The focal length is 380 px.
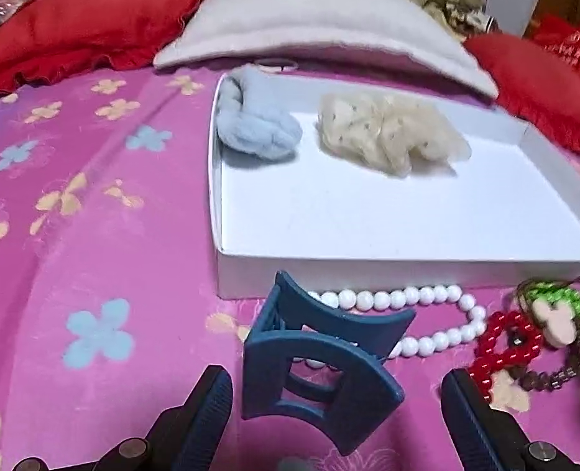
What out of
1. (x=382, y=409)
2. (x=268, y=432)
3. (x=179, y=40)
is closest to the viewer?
(x=382, y=409)

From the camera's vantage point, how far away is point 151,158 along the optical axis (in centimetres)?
25.4

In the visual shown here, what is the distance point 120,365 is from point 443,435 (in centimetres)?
14.4

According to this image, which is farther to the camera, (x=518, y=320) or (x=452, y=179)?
(x=452, y=179)

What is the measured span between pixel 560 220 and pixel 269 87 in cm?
27.5

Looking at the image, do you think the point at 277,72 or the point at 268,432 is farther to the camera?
the point at 277,72

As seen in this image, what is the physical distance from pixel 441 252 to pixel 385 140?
0.09 metres

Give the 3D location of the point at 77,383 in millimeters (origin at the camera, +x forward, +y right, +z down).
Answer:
(137, -93, 59)

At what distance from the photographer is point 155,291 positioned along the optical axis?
177 mm

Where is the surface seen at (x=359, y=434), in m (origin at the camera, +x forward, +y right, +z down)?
(0.117, 0.023, 0.068)

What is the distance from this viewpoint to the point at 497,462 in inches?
2.39

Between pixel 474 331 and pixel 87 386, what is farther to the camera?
pixel 474 331

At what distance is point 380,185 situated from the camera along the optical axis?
262 millimetres

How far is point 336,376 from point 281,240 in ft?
0.28

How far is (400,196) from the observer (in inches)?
10.13

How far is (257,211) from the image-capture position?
0.746 ft

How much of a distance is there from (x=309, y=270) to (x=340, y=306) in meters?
0.03

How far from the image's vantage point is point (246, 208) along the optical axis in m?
0.23

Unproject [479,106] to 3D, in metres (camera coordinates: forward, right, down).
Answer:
(0.436, 0.239, -0.176)

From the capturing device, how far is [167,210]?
21.8 cm

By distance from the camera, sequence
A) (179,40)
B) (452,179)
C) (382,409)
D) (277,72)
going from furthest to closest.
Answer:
(277,72), (179,40), (452,179), (382,409)

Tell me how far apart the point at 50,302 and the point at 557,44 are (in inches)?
58.64

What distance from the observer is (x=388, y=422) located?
0.473ft
